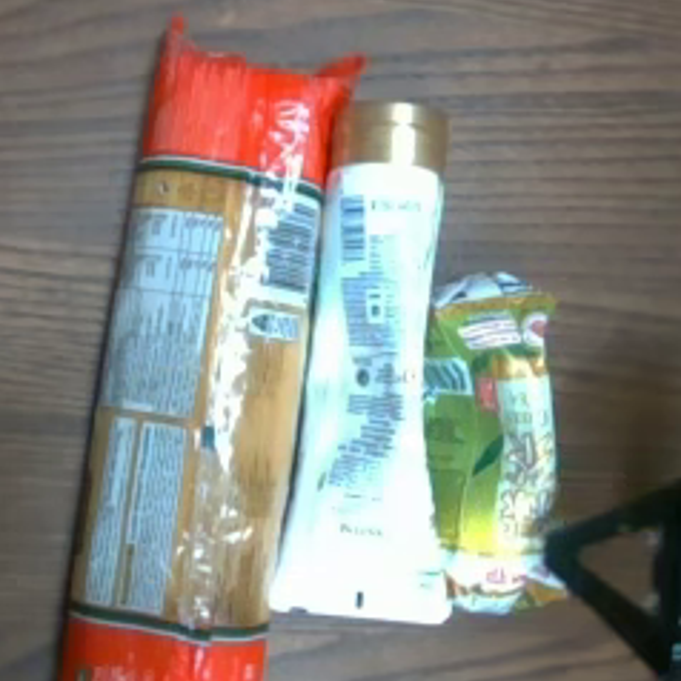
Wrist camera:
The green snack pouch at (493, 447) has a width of 2 inches.
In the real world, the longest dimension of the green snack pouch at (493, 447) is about 5 inches.
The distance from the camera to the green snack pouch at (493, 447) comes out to 15 inches.
